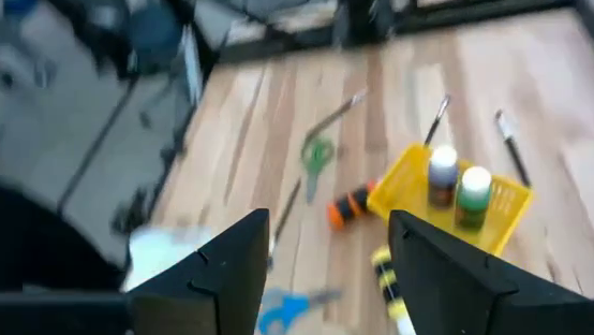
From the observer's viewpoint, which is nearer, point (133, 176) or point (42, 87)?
point (133, 176)

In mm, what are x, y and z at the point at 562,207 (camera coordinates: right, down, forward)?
(321, 49, 418)

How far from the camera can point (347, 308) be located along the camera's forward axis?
0.421 meters

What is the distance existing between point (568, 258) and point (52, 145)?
111.92 inches

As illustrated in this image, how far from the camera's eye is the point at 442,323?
74 mm

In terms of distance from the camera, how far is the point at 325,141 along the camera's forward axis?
590mm

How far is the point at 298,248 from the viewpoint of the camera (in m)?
0.487

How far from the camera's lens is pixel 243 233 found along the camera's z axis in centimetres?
8.6

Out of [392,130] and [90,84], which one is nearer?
[392,130]

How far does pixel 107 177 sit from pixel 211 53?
1.536 m

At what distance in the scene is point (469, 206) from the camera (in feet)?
1.249

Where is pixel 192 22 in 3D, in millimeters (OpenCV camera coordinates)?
(-223, -311, 738)

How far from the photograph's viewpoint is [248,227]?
90 millimetres

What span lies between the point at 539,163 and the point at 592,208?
0.257ft

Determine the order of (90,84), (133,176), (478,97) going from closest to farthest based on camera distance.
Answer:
1. (478,97)
2. (133,176)
3. (90,84)

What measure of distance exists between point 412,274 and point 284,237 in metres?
0.426

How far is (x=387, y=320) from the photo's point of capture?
0.401 meters

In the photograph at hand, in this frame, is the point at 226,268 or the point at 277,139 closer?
the point at 226,268

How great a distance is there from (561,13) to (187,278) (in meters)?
0.788

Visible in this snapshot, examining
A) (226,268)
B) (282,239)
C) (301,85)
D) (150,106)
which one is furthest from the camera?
(150,106)

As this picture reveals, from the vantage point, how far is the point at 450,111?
552 mm

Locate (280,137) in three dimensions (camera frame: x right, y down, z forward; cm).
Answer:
(-3.0, -5.3, 62.6)

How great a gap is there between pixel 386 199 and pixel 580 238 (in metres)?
0.219
